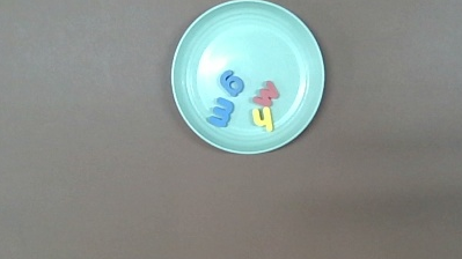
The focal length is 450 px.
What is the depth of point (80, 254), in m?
0.65
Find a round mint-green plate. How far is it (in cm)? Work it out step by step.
Position in the image: (246, 44)
Edges: (171, 76), (323, 76)
Apparent size = 323 - 171 = 152 px
True size: about 19.8 cm
Distance = focal length * true size / apparent size = 450 * 19.8 / 152 = 58.6 cm
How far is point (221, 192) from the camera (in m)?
0.63
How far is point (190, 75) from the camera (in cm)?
59.5
